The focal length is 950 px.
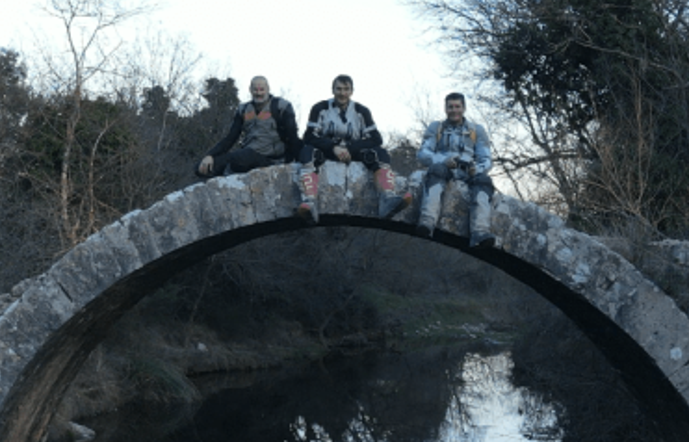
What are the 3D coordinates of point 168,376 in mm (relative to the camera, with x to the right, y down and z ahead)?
(-3176, 2794, 16942)

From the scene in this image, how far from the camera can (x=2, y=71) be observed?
17.3 meters

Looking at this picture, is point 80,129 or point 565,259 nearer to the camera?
point 565,259

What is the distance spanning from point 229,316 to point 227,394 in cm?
443

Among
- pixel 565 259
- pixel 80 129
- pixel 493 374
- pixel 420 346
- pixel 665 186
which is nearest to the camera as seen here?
pixel 565 259

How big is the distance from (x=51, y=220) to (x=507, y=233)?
1067 cm

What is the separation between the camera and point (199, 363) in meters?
20.0

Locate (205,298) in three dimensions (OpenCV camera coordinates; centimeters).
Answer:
(-316, 176, 2146)

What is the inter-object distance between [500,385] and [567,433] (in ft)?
19.0

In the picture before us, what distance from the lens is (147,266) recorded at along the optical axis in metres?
6.63

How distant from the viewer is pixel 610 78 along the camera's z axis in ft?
39.8

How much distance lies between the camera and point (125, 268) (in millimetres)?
6534

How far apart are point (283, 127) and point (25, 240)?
797cm

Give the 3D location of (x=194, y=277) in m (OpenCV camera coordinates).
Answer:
(-3.24, 1.23, 20.41)

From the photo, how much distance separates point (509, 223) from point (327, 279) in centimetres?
1818

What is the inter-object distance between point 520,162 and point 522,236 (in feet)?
22.5

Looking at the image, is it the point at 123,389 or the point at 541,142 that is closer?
the point at 541,142

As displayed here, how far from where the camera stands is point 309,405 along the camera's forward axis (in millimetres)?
16930

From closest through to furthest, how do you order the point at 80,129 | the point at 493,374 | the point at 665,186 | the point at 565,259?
the point at 565,259 → the point at 665,186 → the point at 80,129 → the point at 493,374

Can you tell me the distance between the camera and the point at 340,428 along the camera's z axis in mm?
14962

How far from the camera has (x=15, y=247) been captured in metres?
13.8

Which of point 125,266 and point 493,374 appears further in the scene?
point 493,374

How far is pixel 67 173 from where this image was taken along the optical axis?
15792 mm
